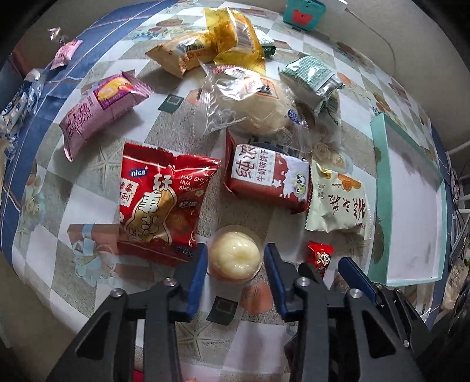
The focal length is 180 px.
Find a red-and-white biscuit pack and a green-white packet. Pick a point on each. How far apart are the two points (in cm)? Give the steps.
Red-and-white biscuit pack: pixel (266, 175), depth ≈ 13.4 cm
Green-white packet: pixel (311, 78), depth ≈ 13.6 cm
Difference across the image ≈ 11.6 cm
Depth difference = 13.6 - 13.4 = 0.2 cm
Distance = √(difference across the image² + depth difference²) = √(11.6² + 0.2²) = 11.6 cm
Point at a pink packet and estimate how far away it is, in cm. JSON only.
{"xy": [97, 110], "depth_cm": 11.6}
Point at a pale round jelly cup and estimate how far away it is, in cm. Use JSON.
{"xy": [236, 255], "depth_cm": 11.0}
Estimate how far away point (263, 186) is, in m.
0.13
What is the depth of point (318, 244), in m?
0.15
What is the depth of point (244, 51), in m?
0.14
